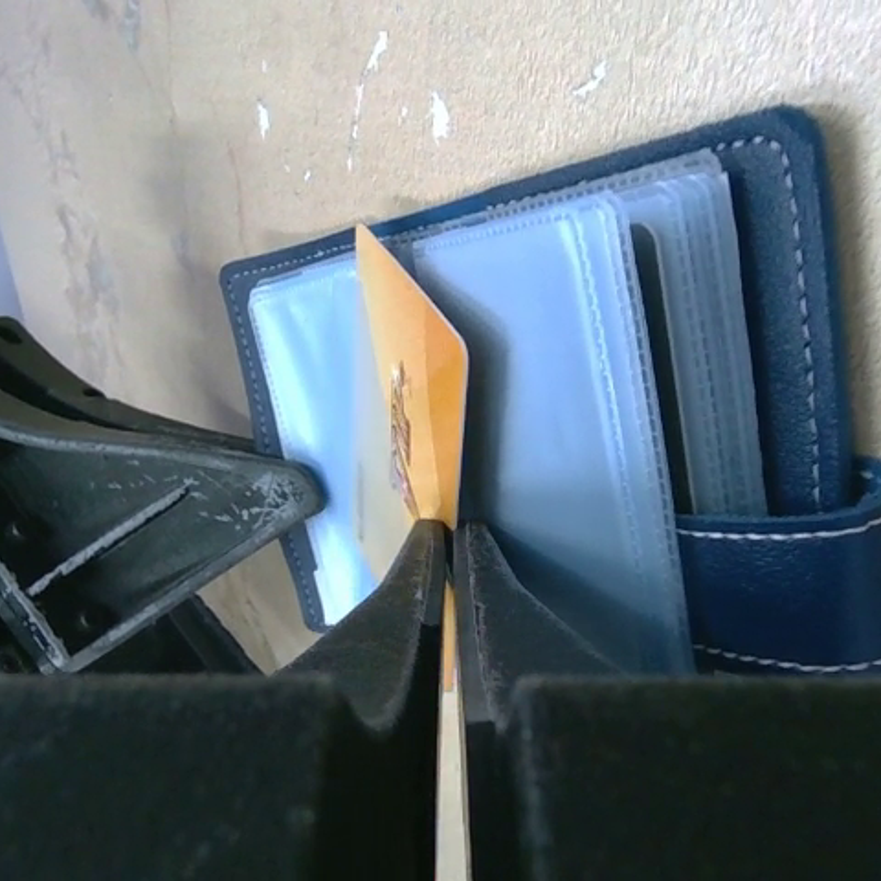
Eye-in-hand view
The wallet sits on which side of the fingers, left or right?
right
